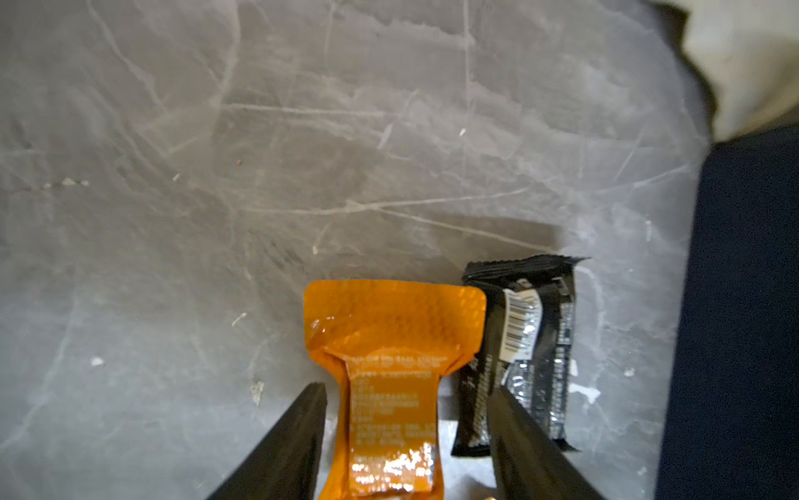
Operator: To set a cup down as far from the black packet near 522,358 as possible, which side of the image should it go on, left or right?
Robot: left
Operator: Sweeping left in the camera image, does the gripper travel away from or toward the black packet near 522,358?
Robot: away from
